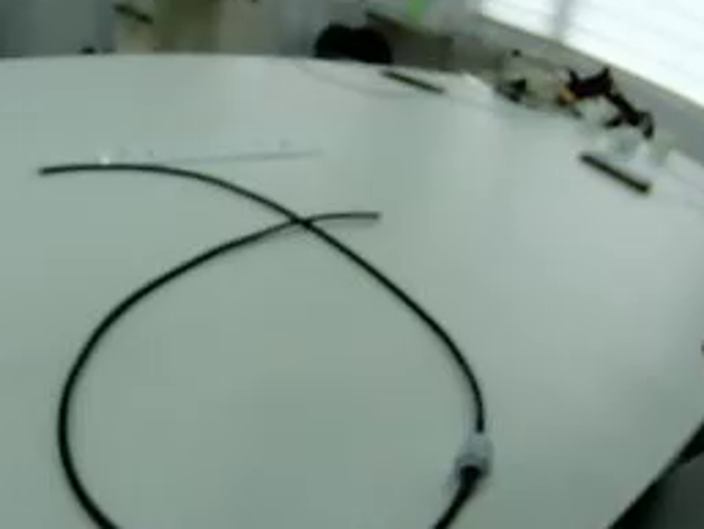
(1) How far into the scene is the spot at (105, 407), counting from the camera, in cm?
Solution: 31.1 centimetres
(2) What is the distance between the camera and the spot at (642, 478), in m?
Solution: 0.368 metres
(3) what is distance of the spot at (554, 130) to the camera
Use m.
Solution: 1.407 metres
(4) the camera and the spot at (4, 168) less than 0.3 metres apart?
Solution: No
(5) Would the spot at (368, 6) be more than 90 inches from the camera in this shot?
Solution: Yes
